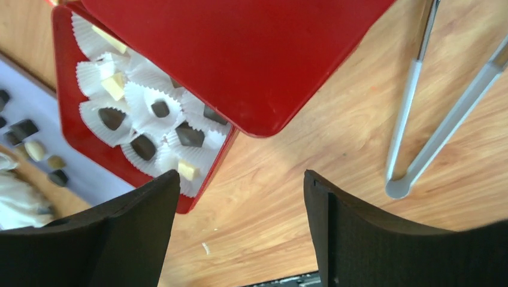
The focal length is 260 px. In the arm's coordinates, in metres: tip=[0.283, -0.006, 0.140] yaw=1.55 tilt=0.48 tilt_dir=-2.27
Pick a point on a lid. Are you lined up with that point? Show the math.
Lid: pixel (253, 52)
Where the gripper would land: (272, 130)
Error right in the image ≈ -0.019 m
Error up in the image ≈ 0.054 m
Image right, in the arm's axes = (cos(yaw), sin(yaw)) = (cos(1.55), sin(1.55)) = (0.021, 1.000)
Image up, in the arm's axes = (-sin(yaw), cos(yaw)) = (-1.000, 0.021)
Move = error right · image right + error up · image up = -0.019 · (0.021, 1.000) + 0.054 · (-1.000, 0.021) = (-0.054, -0.018) m
Target = tip + move = (0.283, -0.006) + (-0.054, -0.018) = (0.229, -0.024) m
Distance to move = √((-0.054)² + (-0.018)²) = 0.057 m
Lined up (within 0.02 m)? 0.057 ≥ 0.02, so no
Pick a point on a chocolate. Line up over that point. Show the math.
Chocolate: pixel (191, 137)
Where the gripper would land: (272, 130)
Error right in the image ≈ -0.107 m
Error up in the image ≈ -0.056 m
Image right, in the arm's axes = (cos(yaw), sin(yaw)) = (cos(1.55), sin(1.55)) = (0.021, 1.000)
Image up, in the arm's axes = (-sin(yaw), cos(yaw)) = (-1.000, 0.021)
Move = error right · image right + error up · image up = -0.107 · (0.021, 1.000) + (-0.056) · (-1.000, 0.021) = (0.054, -0.108) m
Target = tip + move = (0.283, -0.006) + (0.054, -0.108) = (0.337, -0.114) m
Distance to move = √(0.054² + (-0.108)²) = 0.121 m
Lined up to begin with (within 0.02 m)? 0.121 ≥ 0.02, so no
